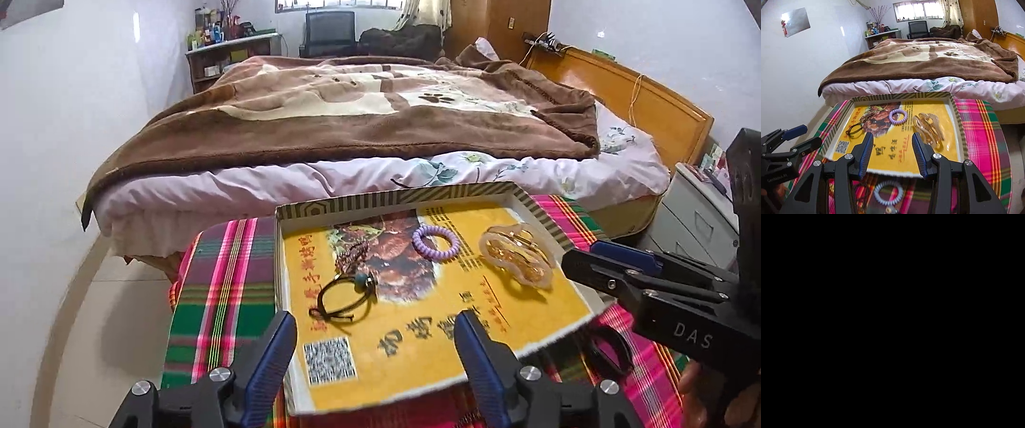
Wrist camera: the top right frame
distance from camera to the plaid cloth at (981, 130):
20.5 cm
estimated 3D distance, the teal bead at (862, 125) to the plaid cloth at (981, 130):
32.7 cm
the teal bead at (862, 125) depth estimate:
30.2 cm
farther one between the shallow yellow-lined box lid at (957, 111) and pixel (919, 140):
the shallow yellow-lined box lid at (957, 111)
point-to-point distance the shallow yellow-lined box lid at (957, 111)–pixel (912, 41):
161.8 cm
